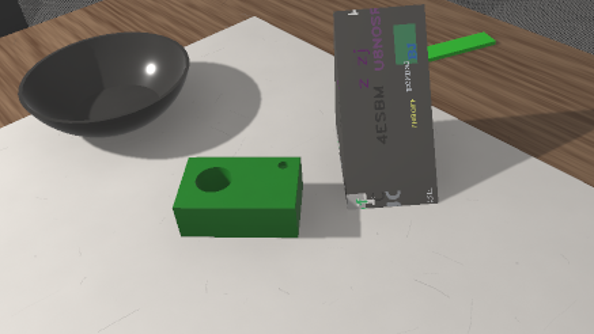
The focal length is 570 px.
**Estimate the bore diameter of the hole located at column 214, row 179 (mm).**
Around 24 millimeters

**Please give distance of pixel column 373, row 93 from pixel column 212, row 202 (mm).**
Around 126 millimeters

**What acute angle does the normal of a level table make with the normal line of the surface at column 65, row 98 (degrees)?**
Around 40°

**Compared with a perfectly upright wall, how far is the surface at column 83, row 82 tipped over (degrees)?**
Around 48°

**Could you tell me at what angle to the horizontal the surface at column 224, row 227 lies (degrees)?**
Around 90°

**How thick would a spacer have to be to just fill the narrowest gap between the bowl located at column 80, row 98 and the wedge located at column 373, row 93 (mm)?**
Around 117 millimeters

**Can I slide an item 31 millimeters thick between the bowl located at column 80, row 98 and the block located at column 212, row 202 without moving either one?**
Yes

